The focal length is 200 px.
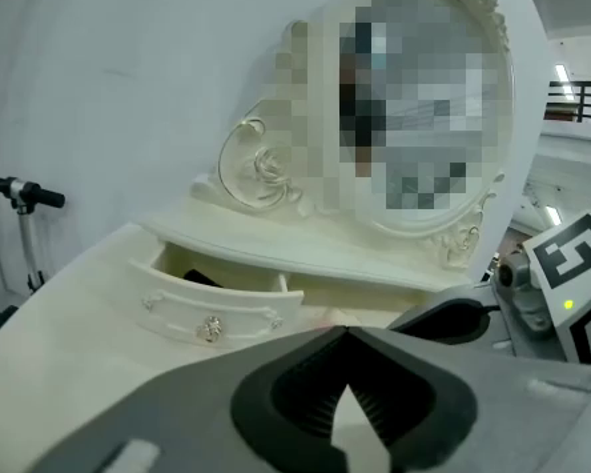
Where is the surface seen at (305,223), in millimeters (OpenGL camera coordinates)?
(17, 24, -359)

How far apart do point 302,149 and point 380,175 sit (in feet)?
0.523

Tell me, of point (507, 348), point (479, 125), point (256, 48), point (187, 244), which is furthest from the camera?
point (479, 125)

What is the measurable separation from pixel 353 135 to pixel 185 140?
0.293 meters

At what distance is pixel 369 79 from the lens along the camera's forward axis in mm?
284

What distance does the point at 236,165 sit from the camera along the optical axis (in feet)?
1.004

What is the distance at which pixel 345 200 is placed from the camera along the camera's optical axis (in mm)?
343

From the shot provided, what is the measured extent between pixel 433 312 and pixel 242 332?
0.596 feet

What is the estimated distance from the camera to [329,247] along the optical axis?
34.2cm

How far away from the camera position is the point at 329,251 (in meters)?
0.320

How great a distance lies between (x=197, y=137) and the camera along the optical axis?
12.68 inches

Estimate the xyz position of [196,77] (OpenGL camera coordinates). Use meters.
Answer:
(-0.182, 0.262, -0.284)

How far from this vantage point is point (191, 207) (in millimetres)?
291

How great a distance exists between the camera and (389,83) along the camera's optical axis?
0.290 m

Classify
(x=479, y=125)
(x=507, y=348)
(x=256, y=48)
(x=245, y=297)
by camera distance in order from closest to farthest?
1. (x=507, y=348)
2. (x=245, y=297)
3. (x=256, y=48)
4. (x=479, y=125)

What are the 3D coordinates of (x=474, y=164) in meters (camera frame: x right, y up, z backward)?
(0.446, 0.185, -0.363)

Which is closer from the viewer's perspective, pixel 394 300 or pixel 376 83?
pixel 376 83

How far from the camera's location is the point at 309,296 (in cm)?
34.1

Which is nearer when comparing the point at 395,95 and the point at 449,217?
the point at 395,95

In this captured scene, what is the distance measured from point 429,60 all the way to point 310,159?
13.60 inches

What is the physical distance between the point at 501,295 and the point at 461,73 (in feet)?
1.687

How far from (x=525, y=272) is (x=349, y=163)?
28.7 centimetres

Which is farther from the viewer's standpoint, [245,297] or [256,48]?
[256,48]
